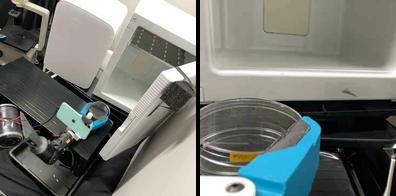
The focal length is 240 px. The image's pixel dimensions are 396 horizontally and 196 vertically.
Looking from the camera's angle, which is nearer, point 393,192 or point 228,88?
point 228,88

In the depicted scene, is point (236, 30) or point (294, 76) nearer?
point (294, 76)

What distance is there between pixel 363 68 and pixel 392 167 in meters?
0.15

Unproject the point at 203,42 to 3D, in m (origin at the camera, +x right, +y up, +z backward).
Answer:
(-0.098, 0.058, -0.262)

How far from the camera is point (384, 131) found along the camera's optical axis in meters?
0.33

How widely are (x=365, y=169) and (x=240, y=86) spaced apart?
294 millimetres

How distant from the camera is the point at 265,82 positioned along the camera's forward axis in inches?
11.39

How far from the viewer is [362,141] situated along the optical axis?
0.994 ft

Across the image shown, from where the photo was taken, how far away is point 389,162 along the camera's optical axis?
12.68 inches

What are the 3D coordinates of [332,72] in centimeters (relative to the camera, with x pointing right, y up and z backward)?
(4.5, 3.2, -31.3)

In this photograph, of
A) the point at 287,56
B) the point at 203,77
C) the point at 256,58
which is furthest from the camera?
the point at 287,56

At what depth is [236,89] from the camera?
0.28 m

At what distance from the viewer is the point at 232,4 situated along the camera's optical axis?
50.9 cm

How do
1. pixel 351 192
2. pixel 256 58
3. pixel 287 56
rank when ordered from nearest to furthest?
1. pixel 351 192
2. pixel 256 58
3. pixel 287 56

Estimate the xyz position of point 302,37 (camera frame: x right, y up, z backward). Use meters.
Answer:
(0.010, 0.139, -0.564)

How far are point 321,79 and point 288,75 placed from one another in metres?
0.04

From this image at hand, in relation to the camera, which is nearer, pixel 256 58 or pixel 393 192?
pixel 393 192

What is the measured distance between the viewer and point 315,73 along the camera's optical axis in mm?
304

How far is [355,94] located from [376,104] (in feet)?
0.15

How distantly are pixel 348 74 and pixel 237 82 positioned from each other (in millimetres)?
139

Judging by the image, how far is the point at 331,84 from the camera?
31.0 cm

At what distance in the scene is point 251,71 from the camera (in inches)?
11.30

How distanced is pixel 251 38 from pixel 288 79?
27.8 centimetres
